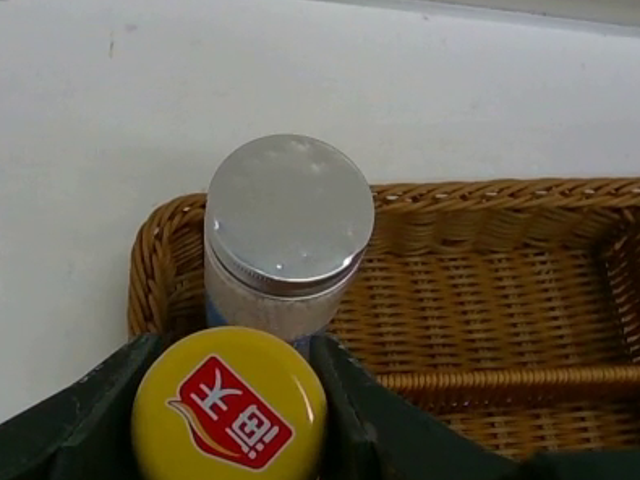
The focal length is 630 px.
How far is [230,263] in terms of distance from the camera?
0.679 feet

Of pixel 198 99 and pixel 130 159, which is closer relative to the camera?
pixel 130 159

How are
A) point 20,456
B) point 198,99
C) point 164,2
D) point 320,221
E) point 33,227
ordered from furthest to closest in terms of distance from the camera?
point 164,2 > point 198,99 > point 33,227 > point 320,221 > point 20,456

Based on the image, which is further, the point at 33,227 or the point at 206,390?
the point at 33,227

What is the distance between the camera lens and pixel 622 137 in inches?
17.83

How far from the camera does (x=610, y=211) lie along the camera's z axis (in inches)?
14.25

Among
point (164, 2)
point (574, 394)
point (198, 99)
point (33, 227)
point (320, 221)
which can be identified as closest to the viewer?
point (320, 221)

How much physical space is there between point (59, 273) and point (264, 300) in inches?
7.70

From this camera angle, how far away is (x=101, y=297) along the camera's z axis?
1.163 ft

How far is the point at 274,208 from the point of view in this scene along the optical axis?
0.694 feet

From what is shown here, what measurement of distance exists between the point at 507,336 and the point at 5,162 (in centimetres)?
32.4

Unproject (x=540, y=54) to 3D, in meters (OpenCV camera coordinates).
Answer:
(0.157, -0.133, 0.479)

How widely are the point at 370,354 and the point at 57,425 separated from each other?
0.907 feet

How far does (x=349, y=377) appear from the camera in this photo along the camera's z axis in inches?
4.41

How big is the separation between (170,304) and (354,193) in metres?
0.139

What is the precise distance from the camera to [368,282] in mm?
371

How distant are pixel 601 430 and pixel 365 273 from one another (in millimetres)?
153

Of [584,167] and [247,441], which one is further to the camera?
[584,167]

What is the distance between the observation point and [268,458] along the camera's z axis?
0.314 feet

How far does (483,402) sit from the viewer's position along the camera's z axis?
0.331 meters

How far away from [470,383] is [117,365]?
21.4 cm

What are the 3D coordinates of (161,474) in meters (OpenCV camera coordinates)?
(-0.025, 0.036, 0.094)

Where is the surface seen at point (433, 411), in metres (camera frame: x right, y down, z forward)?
(0.059, 0.089, 0.330)
